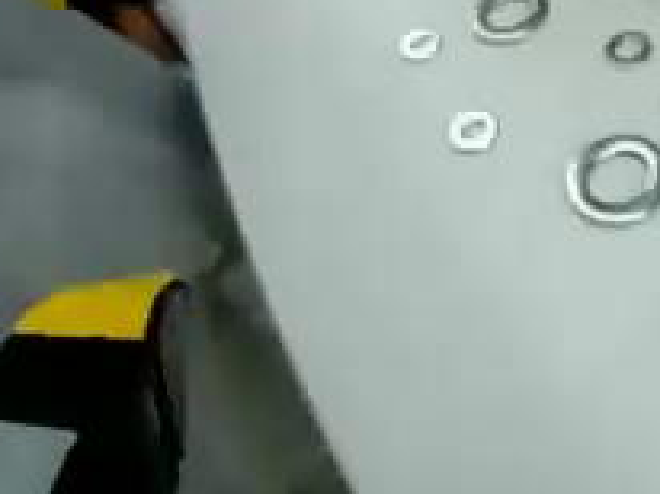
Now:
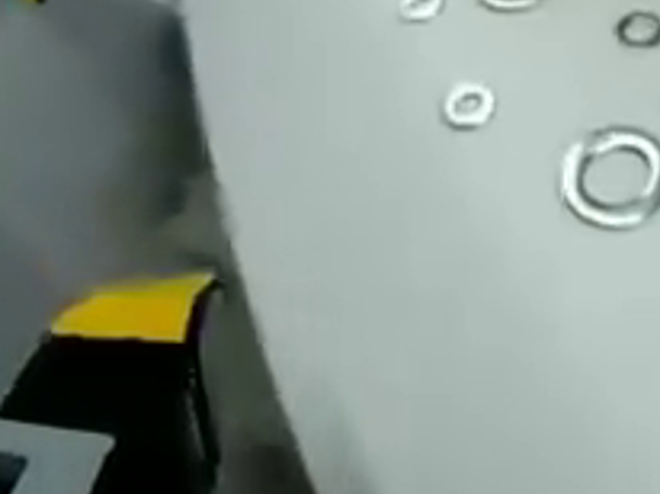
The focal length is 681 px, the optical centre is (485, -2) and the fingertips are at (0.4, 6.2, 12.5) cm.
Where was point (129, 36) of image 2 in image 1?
[143, 93]
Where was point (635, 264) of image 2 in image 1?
[641, 263]
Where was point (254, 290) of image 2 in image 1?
[288, 339]
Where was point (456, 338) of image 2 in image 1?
[478, 344]
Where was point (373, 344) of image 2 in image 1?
[399, 363]
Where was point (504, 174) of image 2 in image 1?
[509, 191]
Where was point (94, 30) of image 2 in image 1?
[109, 86]
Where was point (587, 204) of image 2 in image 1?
[592, 206]
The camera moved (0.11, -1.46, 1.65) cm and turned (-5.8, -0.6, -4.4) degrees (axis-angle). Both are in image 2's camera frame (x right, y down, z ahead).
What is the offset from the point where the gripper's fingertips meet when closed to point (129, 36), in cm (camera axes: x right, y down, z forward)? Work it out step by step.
Match in image 1: (143, 93)
Lens distortion: too large to triangulate
Estimated depth ≈ 30.7 cm
Right of the camera ≈ -17.8 cm
Down from the camera ≈ 1.9 cm
From the fingertips = (right, down, depth) − fingertips = (-17.8, 1.9, 30.7) − (0.4, 6.2, 12.5) = (-18.2, -4.3, 18.2) cm
Would the fingertips close on that exact spot? no
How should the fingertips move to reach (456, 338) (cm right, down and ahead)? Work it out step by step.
Match in image 1: (478, 344)
Lens distortion: large, but it has little effect on this depth
Without the rotation = (478, 344) rotated by (5.8, 0.6, 4.4) degrees = (463, 260)
Parallax in y = 260 − 338 = -78 px
Pixels from centre = 260 − (-2) = 262 px
Depth = (focal length × move down − pixels from centre × move ahead) ÷ parallax = (681 × (-1.46) − 262 × 1.65) ÷ (-78) = (-994.26 − 432.3) ÷ (-78) = -1426.56 ÷ (-78) = 18.3 cm
Right of the camera ≈ -0.8 cm
Down from the camera ≈ 10.0 cm
From the fingertips = (right, down, depth) − fingertips = (-0.8, 10.0, 18.3) − (0.4, 6.2, 12.5) = (-1.2, 3.8, 5.8) cm
Would the fingertips close on that exact spot? no
